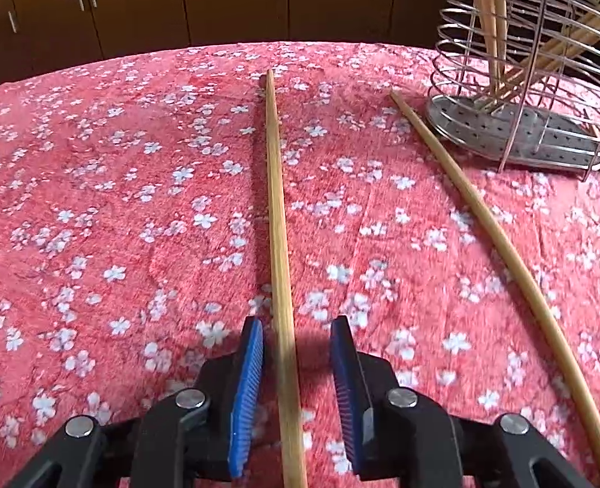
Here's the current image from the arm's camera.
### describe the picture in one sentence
A gripper with blue-padded fingers is positioned around one of two wooden sticks lying on a pink-red floral cloth, with a metal wire holder containing more sticks at the top right.

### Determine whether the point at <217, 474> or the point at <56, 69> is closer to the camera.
the point at <217, 474>

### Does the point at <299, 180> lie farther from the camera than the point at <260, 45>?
no

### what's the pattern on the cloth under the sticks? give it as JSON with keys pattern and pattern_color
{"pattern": "floral", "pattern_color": "white"}

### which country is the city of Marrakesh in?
Marrakesh is in Morocco.

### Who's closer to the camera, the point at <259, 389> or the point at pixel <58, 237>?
the point at <259, 389>

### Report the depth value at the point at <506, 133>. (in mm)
209 millimetres

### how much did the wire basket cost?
Can't tell from the photo.

